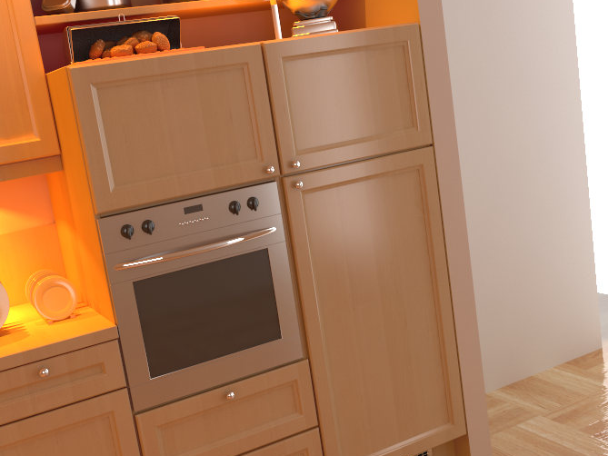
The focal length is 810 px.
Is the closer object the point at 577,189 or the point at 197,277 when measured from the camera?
the point at 197,277

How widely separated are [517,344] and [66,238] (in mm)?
2251

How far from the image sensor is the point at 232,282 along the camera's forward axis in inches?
97.5

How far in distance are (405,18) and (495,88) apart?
1.04 m

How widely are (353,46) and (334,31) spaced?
0.26ft

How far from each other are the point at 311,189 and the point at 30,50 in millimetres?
953

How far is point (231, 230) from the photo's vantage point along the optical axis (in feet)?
8.06

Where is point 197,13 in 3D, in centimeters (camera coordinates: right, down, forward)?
(-37, -75, 280)

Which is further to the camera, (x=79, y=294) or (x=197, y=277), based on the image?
(x=79, y=294)

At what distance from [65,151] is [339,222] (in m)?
0.89

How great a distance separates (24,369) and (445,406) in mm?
1509

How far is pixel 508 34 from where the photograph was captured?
3.69 metres

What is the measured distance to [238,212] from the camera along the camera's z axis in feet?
8.01

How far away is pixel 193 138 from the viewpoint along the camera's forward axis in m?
2.38

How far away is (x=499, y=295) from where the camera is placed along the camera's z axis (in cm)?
381

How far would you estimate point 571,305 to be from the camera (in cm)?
404

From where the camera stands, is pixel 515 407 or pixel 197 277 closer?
pixel 197 277

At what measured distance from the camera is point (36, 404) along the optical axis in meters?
2.21

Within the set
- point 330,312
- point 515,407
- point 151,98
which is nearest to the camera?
point 151,98

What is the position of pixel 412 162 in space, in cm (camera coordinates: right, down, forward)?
(37, -22, 276)

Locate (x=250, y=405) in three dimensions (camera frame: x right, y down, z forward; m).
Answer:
(-0.17, 0.56, 2.55)

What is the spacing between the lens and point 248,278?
2.50 m

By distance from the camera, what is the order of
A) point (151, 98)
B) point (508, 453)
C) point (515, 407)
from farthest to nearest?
point (515, 407), point (508, 453), point (151, 98)
